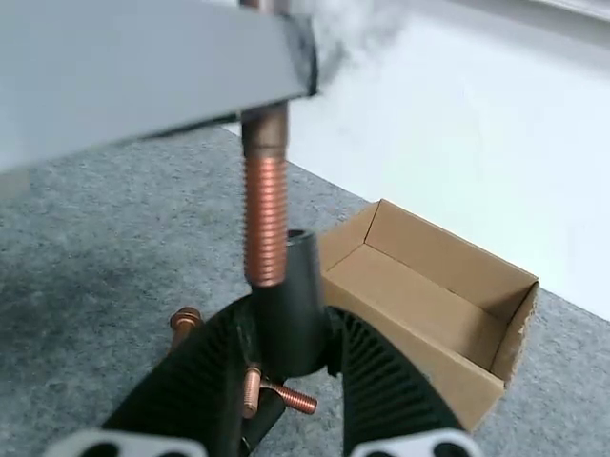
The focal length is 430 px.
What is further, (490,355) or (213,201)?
(213,201)

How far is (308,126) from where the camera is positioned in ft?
1.744

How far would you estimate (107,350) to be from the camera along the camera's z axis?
252 millimetres

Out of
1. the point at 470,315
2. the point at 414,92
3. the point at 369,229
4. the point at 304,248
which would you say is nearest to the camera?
the point at 304,248

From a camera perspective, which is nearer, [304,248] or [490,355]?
[304,248]

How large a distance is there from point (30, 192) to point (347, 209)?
0.301 m

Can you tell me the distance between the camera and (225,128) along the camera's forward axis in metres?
0.595

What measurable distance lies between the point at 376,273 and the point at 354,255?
0.028 metres

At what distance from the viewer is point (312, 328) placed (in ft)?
0.356

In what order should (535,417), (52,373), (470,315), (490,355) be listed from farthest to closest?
(470,315)
(490,355)
(535,417)
(52,373)

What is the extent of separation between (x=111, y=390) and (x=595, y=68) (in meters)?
0.436

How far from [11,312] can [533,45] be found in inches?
17.73

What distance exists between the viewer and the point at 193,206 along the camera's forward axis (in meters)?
0.410

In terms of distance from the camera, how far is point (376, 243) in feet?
1.337

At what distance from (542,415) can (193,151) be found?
43.0 centimetres

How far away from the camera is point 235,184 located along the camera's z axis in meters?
0.468

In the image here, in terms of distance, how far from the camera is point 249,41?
0.076 meters

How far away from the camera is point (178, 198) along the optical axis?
16.35 inches

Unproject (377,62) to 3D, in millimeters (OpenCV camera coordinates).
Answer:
(66, -179, 461)

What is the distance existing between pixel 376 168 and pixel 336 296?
0.265 m

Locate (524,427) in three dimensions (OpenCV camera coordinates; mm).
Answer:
(137, 130, 283)

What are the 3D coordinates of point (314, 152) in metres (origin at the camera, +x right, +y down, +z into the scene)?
(-0.002, -0.096, 0.539)

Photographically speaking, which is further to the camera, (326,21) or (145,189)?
(326,21)
